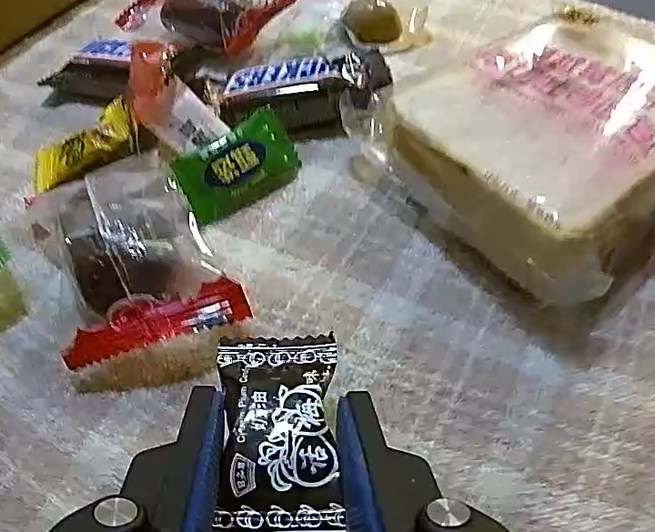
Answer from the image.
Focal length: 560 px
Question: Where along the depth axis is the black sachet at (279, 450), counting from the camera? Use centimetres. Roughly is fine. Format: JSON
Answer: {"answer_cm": 11}

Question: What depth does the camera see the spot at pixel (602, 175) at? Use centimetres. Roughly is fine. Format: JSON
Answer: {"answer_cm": 15}

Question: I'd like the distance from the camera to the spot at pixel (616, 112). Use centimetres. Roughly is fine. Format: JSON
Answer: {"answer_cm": 16}

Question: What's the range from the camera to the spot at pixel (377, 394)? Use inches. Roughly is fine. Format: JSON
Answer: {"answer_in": 6}

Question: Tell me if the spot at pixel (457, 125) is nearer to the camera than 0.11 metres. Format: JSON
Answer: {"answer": false}

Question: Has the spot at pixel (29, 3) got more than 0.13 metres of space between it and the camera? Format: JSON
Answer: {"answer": true}

